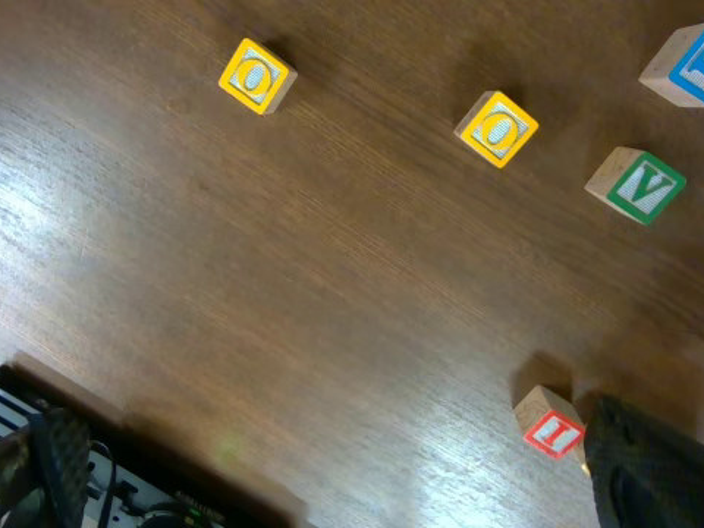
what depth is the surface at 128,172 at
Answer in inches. 12.4 in.
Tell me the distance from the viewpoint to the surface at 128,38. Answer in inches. 11.4 in.
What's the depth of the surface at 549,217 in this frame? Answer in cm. 30.6 cm.
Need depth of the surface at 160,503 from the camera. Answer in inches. 14.0 in.
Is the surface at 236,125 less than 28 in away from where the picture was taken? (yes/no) Yes.
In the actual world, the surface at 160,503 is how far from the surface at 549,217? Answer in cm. 34.9 cm.
